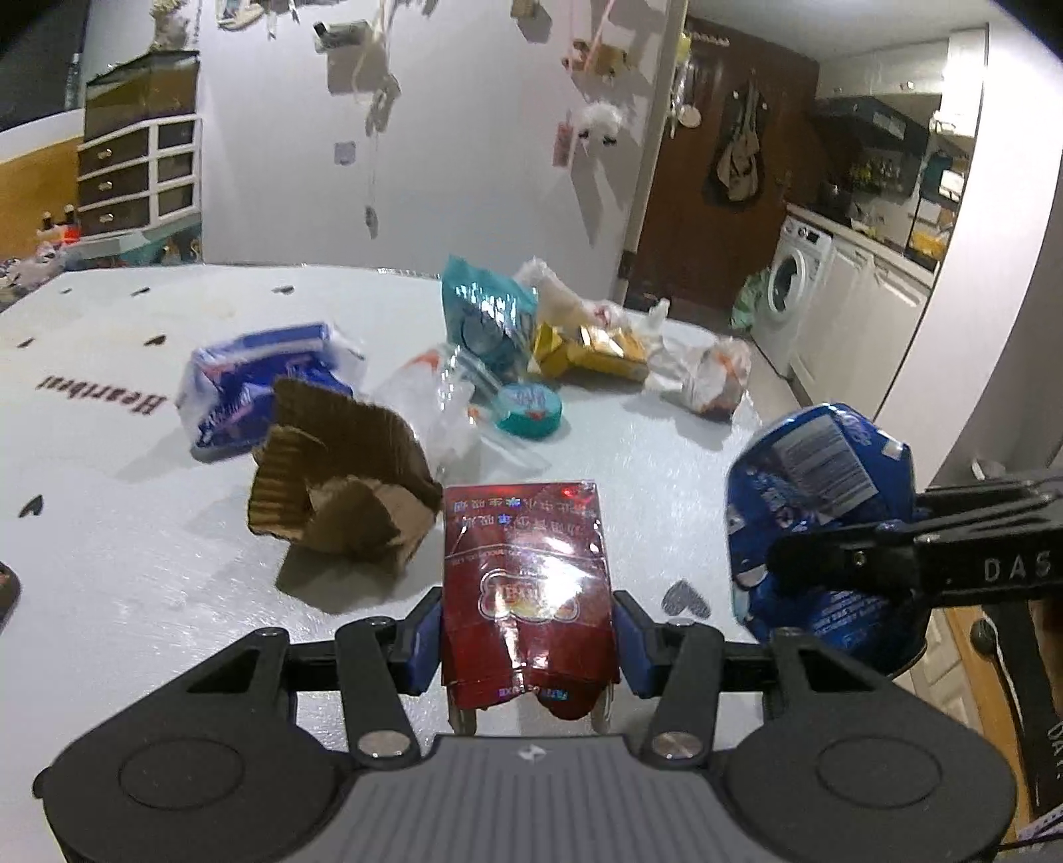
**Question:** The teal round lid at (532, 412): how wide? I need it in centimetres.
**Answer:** 4.6

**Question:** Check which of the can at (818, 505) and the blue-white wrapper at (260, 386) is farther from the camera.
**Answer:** blue-white wrapper

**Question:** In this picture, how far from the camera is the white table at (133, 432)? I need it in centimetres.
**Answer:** 28.8

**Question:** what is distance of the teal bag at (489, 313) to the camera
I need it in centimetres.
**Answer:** 34.3

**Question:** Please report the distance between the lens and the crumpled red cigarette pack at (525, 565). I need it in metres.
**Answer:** 0.139

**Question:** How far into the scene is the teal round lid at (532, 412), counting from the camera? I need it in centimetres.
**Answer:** 33.6

